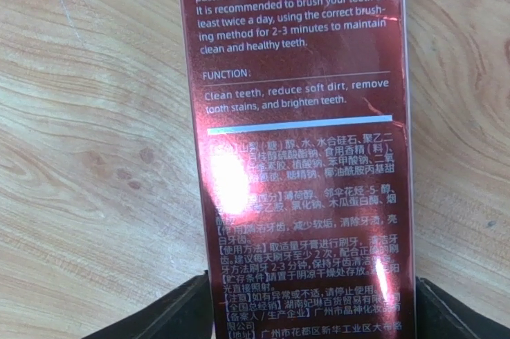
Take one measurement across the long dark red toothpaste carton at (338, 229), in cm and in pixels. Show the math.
Actual size ≈ 5.4 cm
Endpoints: (206, 235), (412, 226)
Size in the image = √((412 - 206)² + (235 - 226)²) = 206 px
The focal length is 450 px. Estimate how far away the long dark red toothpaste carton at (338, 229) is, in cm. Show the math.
Depth = focal length · actual size / size in the image = 450 · 5.4 / 206 = 11.8 cm
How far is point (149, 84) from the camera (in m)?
0.15
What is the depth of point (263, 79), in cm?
11.1
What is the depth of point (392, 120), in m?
0.11
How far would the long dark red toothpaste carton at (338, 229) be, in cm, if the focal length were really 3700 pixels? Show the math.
Depth = focal length · actual size / size in the image = 3700 · 5.4 / 206 = 97.0 cm
